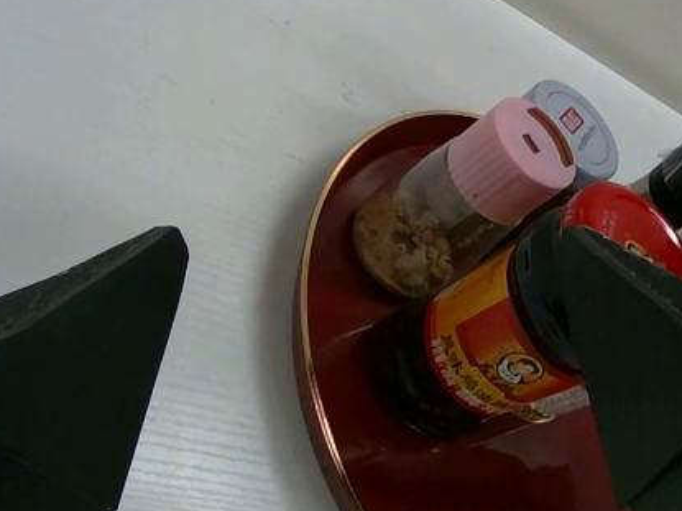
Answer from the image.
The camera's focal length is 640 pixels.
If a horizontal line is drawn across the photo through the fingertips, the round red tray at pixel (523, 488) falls below it.
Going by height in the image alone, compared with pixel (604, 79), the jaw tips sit lower.
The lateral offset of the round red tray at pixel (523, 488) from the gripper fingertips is 0.07 meters to the right.
